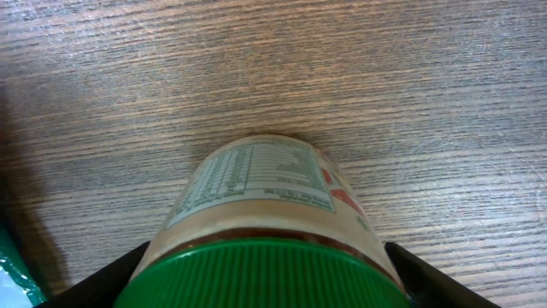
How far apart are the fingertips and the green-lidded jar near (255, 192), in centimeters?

3.9 cm.

